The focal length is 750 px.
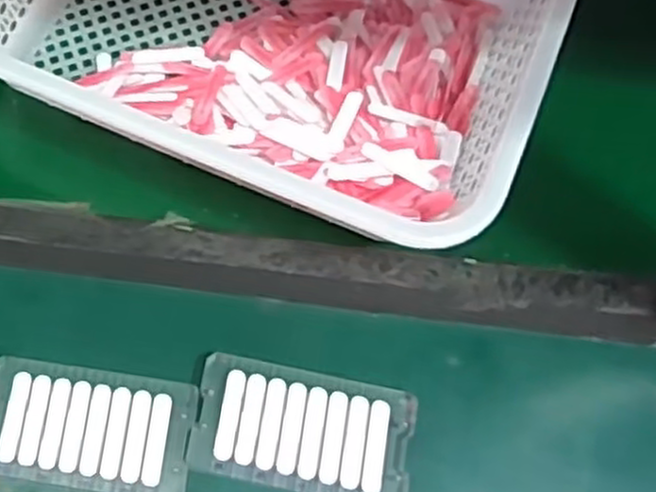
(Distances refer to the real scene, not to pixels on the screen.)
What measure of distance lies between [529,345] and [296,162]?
17.6 cm

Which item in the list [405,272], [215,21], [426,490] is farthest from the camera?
[215,21]

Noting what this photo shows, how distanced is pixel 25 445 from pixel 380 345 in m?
0.22

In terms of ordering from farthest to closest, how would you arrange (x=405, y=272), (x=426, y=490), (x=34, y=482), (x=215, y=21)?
(x=215, y=21)
(x=405, y=272)
(x=426, y=490)
(x=34, y=482)

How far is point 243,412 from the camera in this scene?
42.9 cm

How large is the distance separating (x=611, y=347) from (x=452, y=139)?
0.15 m

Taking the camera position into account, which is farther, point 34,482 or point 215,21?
point 215,21

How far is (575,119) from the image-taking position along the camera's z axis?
57.4 centimetres

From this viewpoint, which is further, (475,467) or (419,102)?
(419,102)

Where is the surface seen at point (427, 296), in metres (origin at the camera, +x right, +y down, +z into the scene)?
(0.058, 0.032, 0.486)

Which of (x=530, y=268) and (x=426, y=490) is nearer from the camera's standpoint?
(x=426, y=490)

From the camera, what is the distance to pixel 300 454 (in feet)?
1.40

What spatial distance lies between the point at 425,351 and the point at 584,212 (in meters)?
0.16

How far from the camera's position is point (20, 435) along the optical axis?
39.9 cm

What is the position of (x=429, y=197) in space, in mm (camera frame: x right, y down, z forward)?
(58, -29, 473)

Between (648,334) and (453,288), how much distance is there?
0.378 feet

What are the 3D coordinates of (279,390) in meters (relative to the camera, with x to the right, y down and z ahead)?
(-0.029, 0.084, 0.437)

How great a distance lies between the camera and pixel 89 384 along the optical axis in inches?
16.42

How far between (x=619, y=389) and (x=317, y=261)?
0.615ft

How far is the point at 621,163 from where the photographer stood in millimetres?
562

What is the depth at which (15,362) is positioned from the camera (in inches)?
16.40

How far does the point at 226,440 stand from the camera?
1.383 ft

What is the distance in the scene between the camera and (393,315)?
0.47 metres
